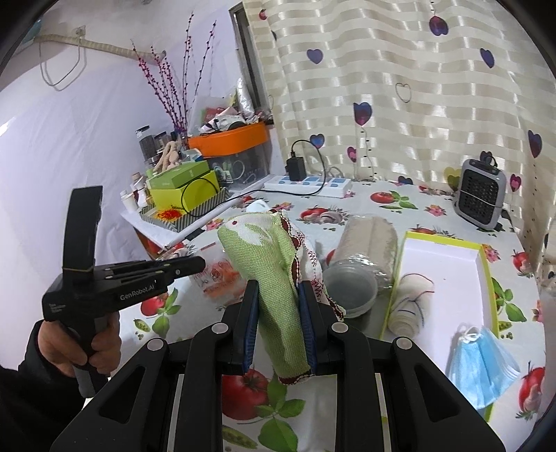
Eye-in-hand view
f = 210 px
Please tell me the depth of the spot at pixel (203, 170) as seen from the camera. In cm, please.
64.2 cm

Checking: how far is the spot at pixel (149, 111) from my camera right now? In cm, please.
86.7 cm

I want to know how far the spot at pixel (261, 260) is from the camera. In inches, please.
4.7 in

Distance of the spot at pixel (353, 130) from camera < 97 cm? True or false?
true

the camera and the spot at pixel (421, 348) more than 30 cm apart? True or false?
false

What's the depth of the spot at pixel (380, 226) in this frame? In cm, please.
28.4 cm

